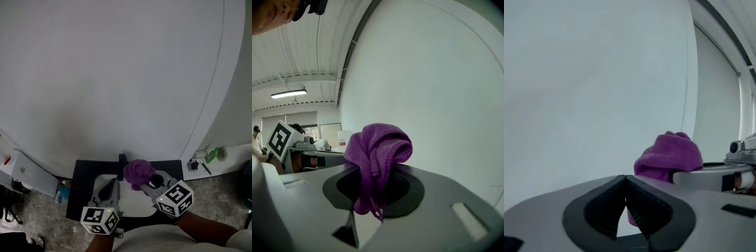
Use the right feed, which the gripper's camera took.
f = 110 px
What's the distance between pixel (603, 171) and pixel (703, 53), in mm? Roughly 1410 mm.
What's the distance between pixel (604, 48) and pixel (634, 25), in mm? Roughly 220 mm.
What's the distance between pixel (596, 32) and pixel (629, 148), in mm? Roughly 476 mm.
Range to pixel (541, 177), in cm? 28.2 cm, roughly.
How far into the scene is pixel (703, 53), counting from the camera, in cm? Its depth is about 92.9 cm.
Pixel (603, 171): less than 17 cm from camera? Nope
